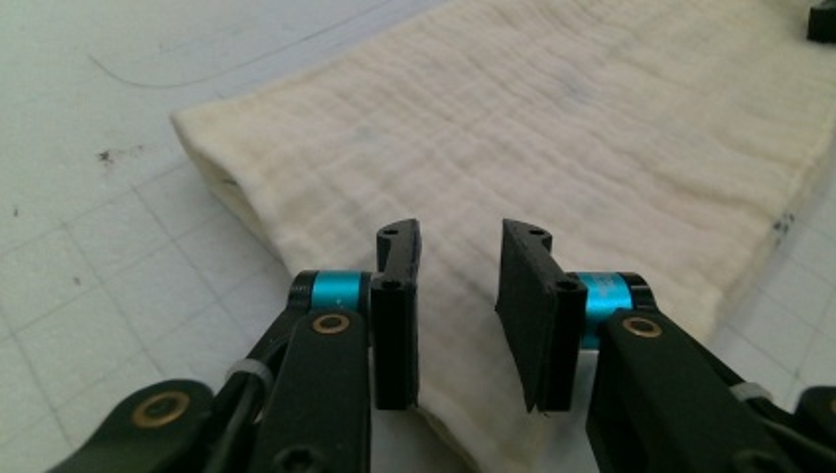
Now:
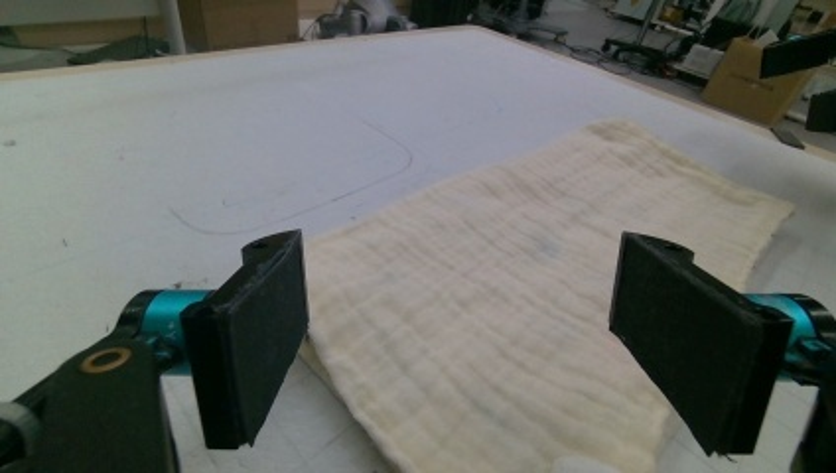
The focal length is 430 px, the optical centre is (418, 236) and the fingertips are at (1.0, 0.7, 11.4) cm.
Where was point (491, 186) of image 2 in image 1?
[506, 11]
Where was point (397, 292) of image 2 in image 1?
[375, 152]
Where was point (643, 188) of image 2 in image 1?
[704, 10]
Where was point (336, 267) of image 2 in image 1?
[292, 122]
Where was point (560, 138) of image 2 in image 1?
out of view
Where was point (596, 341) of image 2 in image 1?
[633, 208]
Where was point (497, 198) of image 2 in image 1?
[513, 27]
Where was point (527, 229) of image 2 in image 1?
[551, 67]
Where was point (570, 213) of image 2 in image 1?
[608, 46]
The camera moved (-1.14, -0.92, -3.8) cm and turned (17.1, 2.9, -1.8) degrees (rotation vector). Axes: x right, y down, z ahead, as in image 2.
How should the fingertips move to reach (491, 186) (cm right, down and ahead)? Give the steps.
Same point in image 1: (506, 11)
Lens distortion: small
Corrected for the turn = (506, 11) rotated by (-17.1, -2.9, 1.8) degrees = (480, 159)
Shift in y = 159 - 186 = -27 px
Pixels from centre = 159 - 236 = -77 px
Depth = (focal length * move down - pixels from centre * move ahead) / shift = (430 * (-0.92) - (-77) * (-3.8)) / (-27) = (-395.6 - 292.6) / (-27) = -688.2 / (-27) = 25.5 cm
Right of the camera = (x - centre x) * depth / focal length = (491 - 418) * 25.5 / 430 = 4.3 cm
Down from the camera = (y - centre y) * depth / focal length = (186 - 236) * 25.5 / 430 = -3.0 cm
From the fingertips = (right, down, depth) - fingertips = (4.3, -3.0, 25.5) - (1.0, 0.7, 11.4) = (3.3, -3.7, 14.1) cm
Is that point where the fingertips would close? no
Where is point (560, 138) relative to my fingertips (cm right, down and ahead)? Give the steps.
Same point in image 1: out of view, so can't triangulate
Estimated depth ≈ 31.2 cm
Right of the camera = (x - centre x) * depth / focal length = (560 - 418) * 31.2 / 430 = 10.3 cm
Down from the camera = (y - centre y) * depth / focal length = (138 - 236) * 31.2 / 430 = -7.1 cm
From the fingertips = (right, down, depth) - fingertips = (10.3, -7.1, 31.2) - (1.0, 0.7, 11.4) = (9.3, -7.8, 19.8) cm
Is that point where the fingertips would close? no
